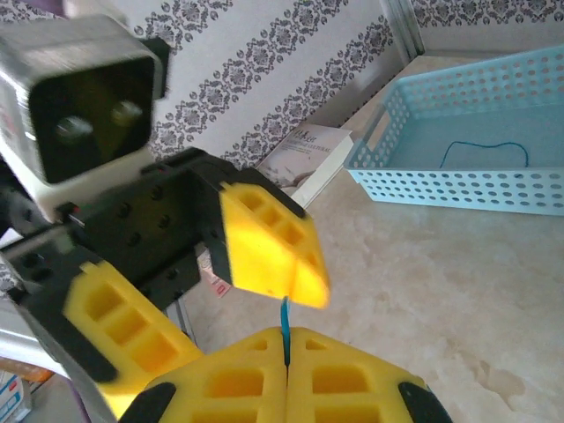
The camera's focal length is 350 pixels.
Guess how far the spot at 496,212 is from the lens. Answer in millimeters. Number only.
417
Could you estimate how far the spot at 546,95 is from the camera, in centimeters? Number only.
46.4
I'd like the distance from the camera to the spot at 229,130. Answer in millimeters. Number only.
710
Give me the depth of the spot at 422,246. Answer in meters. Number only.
0.445
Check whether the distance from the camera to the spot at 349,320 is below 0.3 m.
No.
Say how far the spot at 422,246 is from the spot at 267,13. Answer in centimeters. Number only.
50.8
